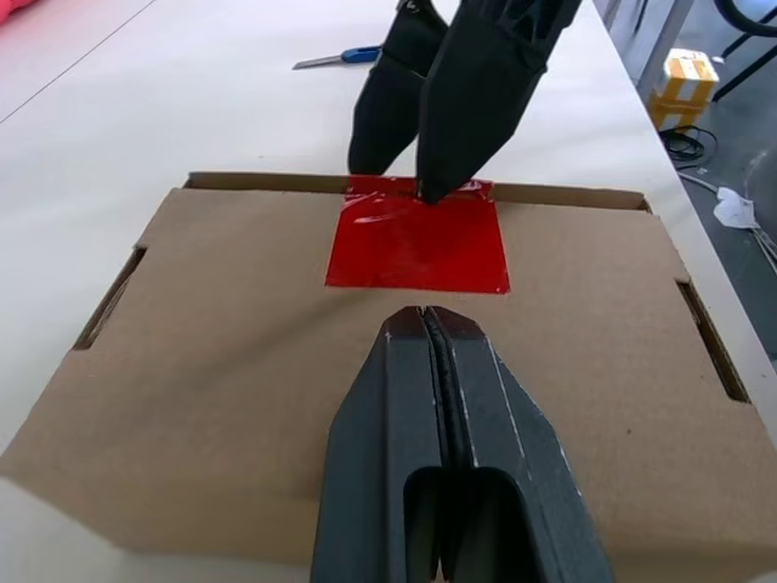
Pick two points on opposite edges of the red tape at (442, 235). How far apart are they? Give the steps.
True size ≈ 4.5 cm
Edge pixels: (336, 230), (501, 238)
Size in the image = sqrt((501 - 336)^2 + (238 - 230)^2) = 165 px
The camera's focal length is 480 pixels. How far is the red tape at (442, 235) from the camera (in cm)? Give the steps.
Distance from the camera = focal length * true size / size in the image = 480 * 4.5 / 165 = 13.1 cm
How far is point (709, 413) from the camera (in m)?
0.094
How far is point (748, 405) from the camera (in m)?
0.096
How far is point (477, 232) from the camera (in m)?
0.131
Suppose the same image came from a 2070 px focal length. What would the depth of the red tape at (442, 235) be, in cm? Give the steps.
Distance from the camera = focal length * true size / size in the image = 2070 * 4.5 / 165 = 56.5 cm
